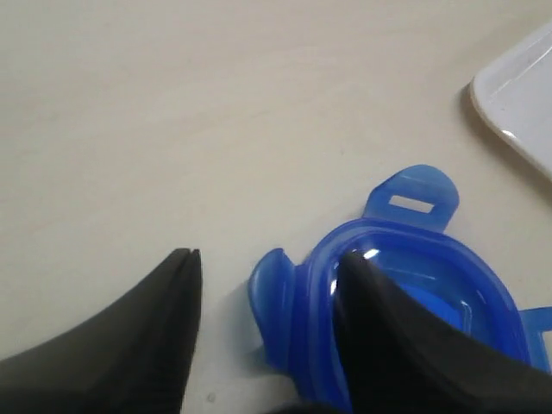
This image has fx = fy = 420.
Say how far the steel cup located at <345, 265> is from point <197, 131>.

No steel cup in this image

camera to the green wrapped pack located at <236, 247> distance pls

Not visible

